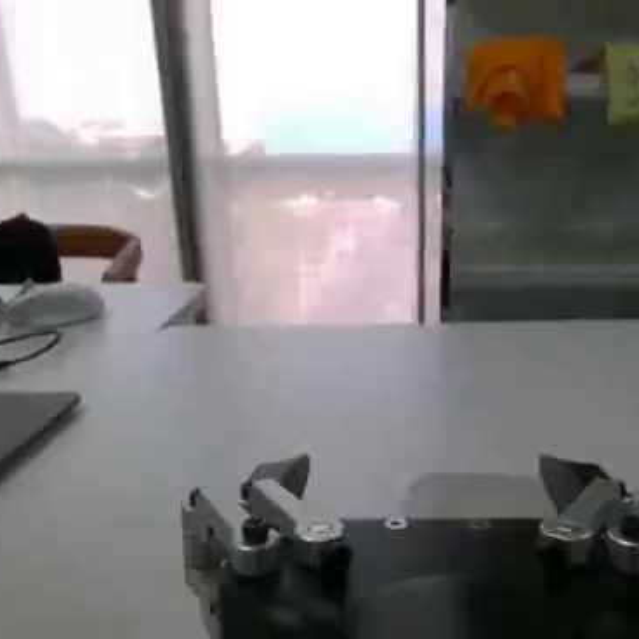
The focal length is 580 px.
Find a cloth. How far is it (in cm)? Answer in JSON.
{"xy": [516, 65], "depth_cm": 103.6}
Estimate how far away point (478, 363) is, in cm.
51.0
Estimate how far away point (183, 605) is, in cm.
24.7
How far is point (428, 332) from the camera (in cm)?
59.3
